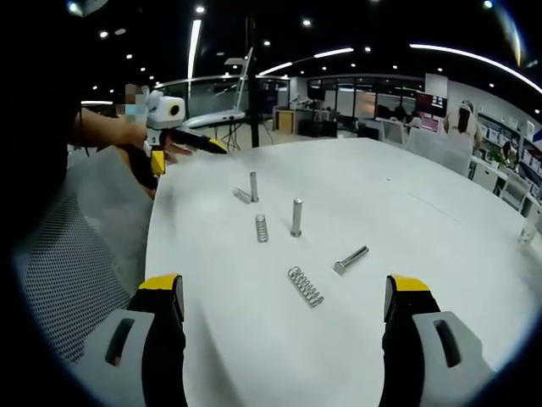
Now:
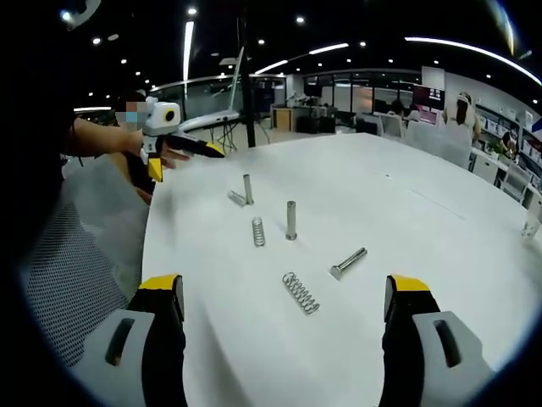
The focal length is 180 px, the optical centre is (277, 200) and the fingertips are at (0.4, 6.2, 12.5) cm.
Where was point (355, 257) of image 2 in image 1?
[358, 254]
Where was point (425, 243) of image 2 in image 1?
[424, 246]
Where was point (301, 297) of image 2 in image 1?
[306, 290]
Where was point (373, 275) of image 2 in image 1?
[373, 273]
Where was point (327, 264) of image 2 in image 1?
[330, 260]
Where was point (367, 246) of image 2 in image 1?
[369, 245]
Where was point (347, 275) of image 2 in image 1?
[350, 271]
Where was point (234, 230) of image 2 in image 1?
[237, 226]
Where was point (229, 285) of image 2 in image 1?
[232, 279]
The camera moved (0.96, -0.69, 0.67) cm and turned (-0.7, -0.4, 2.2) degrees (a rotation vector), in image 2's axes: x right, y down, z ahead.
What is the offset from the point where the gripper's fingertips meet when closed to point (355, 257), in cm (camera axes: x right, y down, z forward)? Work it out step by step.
Match in image 1: (358, 254)
Lens distortion: small
Corrected for the turn = (358, 254) rotated by (0.7, 0.4, -2.2) degrees = (361, 249)
Disparity in y = 249 - 257 = -8 px, too small to triangulate
Estimated depth ≈ 20.7 cm
Right of the camera ≈ 10.0 cm
Down from the camera ≈ 7.3 cm
From the fingertips = (right, down, depth) - fingertips = (10.0, 7.3, 20.7) - (0.4, 6.2, 12.5) = (9.6, 1.1, 8.2) cm
Is that point where the fingertips would close? no
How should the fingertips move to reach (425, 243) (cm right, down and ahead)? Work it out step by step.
Match in image 1: (424, 246)
Lens distortion: too large to triangulate
Estimated depth ≈ 21.2 cm
Right of the camera ≈ 24.0 cm
Down from the camera ≈ 7.1 cm
From the fingertips = (right, down, depth) - fingertips = (24.0, 7.1, 21.2) - (0.4, 6.2, 12.5) = (23.6, 0.9, 8.7) cm
Is that point where the fingertips would close? no
